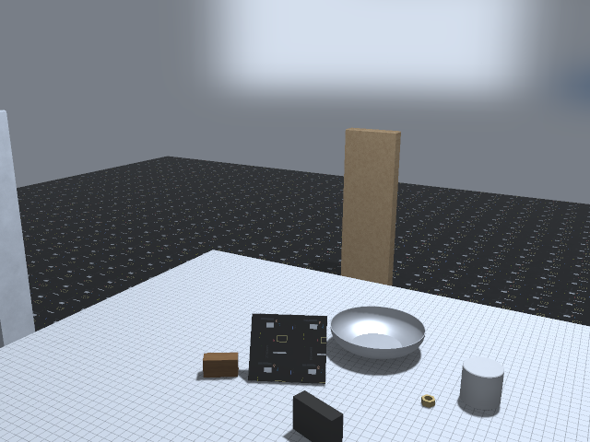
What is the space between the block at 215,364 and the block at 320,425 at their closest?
16.6 cm.
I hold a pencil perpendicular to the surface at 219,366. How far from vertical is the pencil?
90°.
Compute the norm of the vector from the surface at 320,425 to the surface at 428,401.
20.0 cm.
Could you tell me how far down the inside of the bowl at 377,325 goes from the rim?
4.0 cm.
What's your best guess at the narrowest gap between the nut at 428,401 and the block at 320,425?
16.8 cm.
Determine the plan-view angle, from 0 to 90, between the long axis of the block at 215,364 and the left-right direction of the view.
3°.
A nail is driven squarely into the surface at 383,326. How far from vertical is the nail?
29°.
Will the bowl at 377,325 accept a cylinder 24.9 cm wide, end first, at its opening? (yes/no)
No.
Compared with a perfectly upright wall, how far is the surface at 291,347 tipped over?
33°.
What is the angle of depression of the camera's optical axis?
16°.
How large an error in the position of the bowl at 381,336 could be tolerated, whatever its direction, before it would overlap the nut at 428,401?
9.6 cm.
